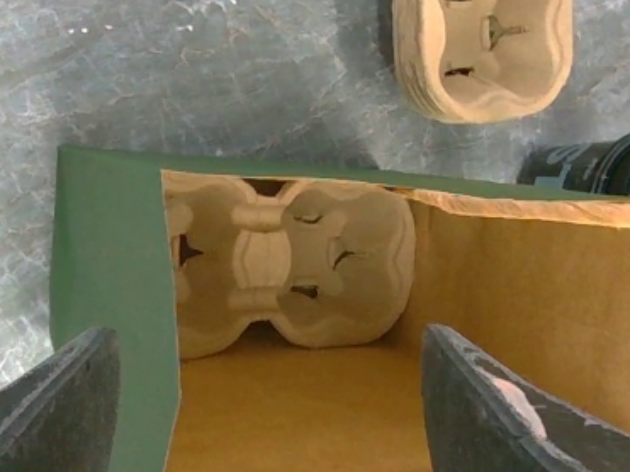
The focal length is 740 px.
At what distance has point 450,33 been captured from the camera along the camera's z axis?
466 millimetres

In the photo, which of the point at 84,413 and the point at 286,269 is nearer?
the point at 84,413

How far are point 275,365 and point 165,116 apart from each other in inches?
6.35

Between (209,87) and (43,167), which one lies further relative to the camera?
(209,87)

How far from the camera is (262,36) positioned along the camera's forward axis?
451 millimetres

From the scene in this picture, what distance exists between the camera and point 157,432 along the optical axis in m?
0.181

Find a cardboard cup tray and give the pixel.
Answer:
(292, 265)

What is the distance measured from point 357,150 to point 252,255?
0.121 meters

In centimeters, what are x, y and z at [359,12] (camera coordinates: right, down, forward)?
(2.8, -14.3, 47.6)

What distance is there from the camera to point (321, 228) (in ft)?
1.492

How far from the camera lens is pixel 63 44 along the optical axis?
0.404 m

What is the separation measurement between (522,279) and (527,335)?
2.7 centimetres

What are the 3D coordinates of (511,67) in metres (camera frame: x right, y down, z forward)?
(0.124, -0.107, 0.473)

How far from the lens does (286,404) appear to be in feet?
1.076

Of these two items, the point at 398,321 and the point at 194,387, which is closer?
the point at 194,387

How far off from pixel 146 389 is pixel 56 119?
26.4 cm

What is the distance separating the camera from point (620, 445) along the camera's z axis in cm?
8.8

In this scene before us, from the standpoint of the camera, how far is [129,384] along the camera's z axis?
0.654ft
